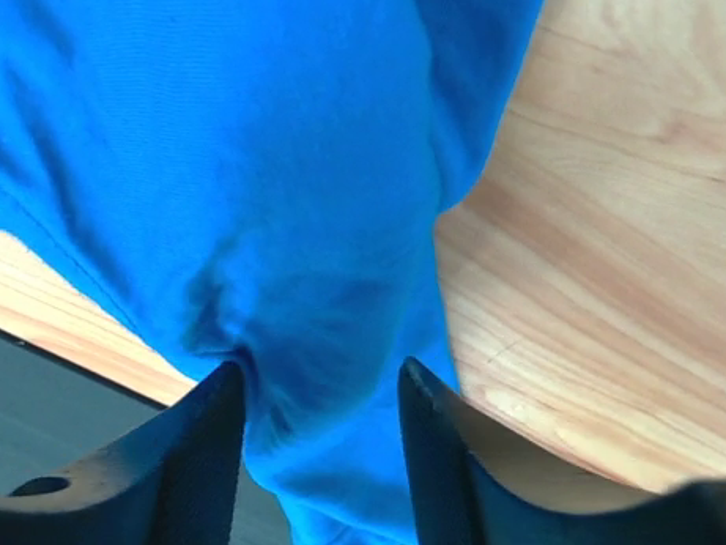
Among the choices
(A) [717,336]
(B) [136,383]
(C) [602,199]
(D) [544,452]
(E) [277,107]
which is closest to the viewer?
(D) [544,452]

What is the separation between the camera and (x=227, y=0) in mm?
103

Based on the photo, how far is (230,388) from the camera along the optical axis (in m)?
0.128

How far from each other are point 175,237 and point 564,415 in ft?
0.406

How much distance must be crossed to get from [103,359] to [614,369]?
6.07 inches

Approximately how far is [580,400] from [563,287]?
44 mm

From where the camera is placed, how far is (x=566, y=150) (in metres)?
0.130

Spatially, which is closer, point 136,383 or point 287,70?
point 287,70

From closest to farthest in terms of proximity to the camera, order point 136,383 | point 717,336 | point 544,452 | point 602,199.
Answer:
point 544,452
point 602,199
point 717,336
point 136,383

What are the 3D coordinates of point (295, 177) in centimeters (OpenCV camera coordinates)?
(-1.4, -1.9, 12.1)

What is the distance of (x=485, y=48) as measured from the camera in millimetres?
114

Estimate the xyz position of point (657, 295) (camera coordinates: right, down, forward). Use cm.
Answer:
(7.1, 0.6, 15.1)

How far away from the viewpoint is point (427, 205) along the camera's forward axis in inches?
5.06

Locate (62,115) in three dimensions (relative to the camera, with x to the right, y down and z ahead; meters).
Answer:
(-0.060, -0.031, 0.119)

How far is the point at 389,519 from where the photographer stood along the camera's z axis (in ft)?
0.659

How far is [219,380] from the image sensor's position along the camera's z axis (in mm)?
125

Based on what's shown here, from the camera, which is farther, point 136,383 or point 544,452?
point 136,383

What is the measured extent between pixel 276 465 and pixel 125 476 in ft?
0.318

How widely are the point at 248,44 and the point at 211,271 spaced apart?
50 millimetres

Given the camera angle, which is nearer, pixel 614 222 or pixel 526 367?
pixel 614 222

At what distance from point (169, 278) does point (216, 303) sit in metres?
0.012

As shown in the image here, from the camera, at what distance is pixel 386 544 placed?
0.224 m

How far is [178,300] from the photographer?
0.136m
